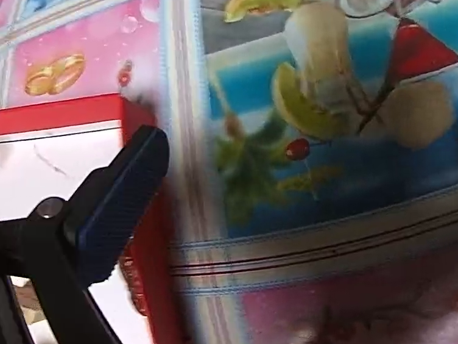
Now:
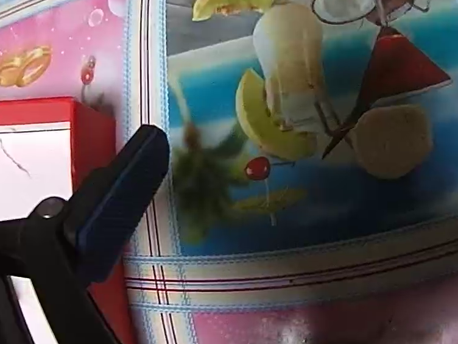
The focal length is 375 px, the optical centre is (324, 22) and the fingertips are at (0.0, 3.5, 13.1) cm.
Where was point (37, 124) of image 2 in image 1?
[78, 126]
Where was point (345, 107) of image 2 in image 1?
[373, 89]
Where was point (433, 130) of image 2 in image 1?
[453, 104]
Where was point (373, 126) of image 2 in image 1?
[399, 103]
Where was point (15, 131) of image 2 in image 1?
[51, 135]
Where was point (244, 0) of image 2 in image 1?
[274, 1]
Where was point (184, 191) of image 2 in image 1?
[227, 177]
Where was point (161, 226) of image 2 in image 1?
[207, 212]
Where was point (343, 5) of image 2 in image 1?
[364, 1]
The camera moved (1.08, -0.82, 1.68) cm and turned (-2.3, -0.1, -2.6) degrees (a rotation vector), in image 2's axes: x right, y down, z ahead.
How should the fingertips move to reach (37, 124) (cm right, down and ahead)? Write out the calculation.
Same point in image 1: (78, 126)
Lens distortion: too large to triangulate
Estimated depth ~ 12.7 cm
Right of the camera ~ -12.9 cm
Down from the camera ~ 4.6 cm
From the fingertips = (right, down, depth) - fingertips = (-12.9, 4.6, 12.7) - (0.0, 3.5, 13.1) = (-12.9, 1.1, -0.4) cm
Between the fingers? no
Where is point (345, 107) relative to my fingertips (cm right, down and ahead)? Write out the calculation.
Same point in image 1: (373, 89)
Lens distortion: small
With the camera's turn undone = (373, 89) rotated by (2.3, 0.1, 2.6) degrees = (371, 76)
Parallax in y = 76 - 107 = -31 px
Pixels from centre = 76 - 22 = 54 px
Depth = (focal length * move down - pixels from centre * move ahead) / parallax = (375 * (-0.82) - 54 * 1.68) / (-31) = (-307.5 - 90.72) / (-31) = -398.22 / (-31) = 12.8 cm
Right of the camera = (x - centre x) * depth / focal length = (345 - 324) * 12.8 / 375 = 0.7 cm
Down from the camera = (y - centre y) * depth / focal length = (107 - 22) * 12.8 / 375 = 2.9 cm
From the fingertips = (right, down, depth) - fingertips = (0.7, 2.9, 12.8) - (0.0, 3.5, 13.1) = (0.7, -0.6, -0.3) cm
Between the fingers? yes
